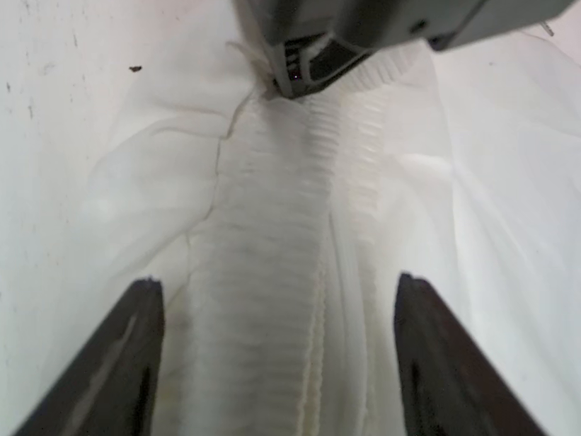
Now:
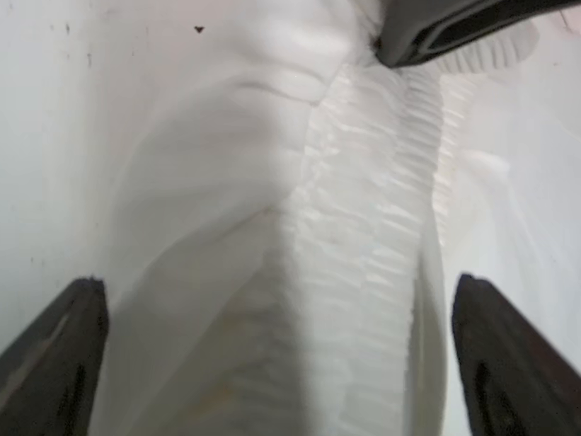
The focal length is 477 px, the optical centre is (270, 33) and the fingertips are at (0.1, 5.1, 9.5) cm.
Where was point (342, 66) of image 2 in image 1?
[247, 102]
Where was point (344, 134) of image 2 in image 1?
[254, 159]
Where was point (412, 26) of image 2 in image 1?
[282, 67]
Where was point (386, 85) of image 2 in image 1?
[289, 113]
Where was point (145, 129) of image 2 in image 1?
[85, 169]
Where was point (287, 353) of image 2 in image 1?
[211, 354]
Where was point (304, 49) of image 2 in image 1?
[208, 94]
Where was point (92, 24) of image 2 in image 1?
[31, 80]
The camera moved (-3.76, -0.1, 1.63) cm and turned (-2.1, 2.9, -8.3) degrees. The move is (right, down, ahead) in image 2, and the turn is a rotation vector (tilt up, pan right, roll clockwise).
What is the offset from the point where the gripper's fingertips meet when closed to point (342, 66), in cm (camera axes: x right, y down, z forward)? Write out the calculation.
Match in image 1: (247, 102)
Lens distortion: small
With the camera's turn undone = (247, 102) rotated by (2.1, -2.9, 8.3) degrees = (214, 79)
Shift in x = 214 - 342 = -128 px
Pixels from centre = 214 - 270 = -56 px
Depth = (focal length * move right - pixels from centre * move ahead) / shift = (477 * (-3.76) - (-56) * 1.63) / (-128) = (-1793.52 - (-91.28)) / (-128) = -1702.24 / (-128) = 13.3 cm
Right of the camera = (x - centre x) * depth / focal length = (342 - 270) * 13.3 / 477 = 2.0 cm
Down from the camera = (y - centre y) * depth / focal length = (66 - 33) * 13.3 / 477 = 0.9 cm
Offset = (right, down, depth) - fingertips = (2.0, 0.9, 13.3) - (0.1, 5.1, 9.5) = (1.9, -4.2, 3.8) cm
Is that point where the fingertips would close? no
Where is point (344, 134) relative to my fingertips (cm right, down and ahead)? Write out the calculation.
Match in image 1: (254, 159)
Lens distortion: small
With the camera's turn undone = (254, 159) rotated by (2.1, -2.9, 8.3) degrees = (213, 136)
Shift in x = 213 - 344 = -131 px
Pixels from centre = 213 - 270 = -57 px
Depth = (focal length * move right - pixels from centre * move ahead) / shift = (477 * (-3.76) - (-57) * 1.63) / (-131) = (-1793.52 - (-92.91)) / (-131) = -1700.61 / (-131) = 13.0 cm
Right of the camera ≈ 2.0 cm
Down from the camera ≈ 2.5 cm
Offset = (right, down, depth) - fingertips = (2.0, 2.5, 13.0) - (0.1, 5.1, 9.5) = (1.9, -2.6, 3.5) cm
Is that point where the fingertips would close? no
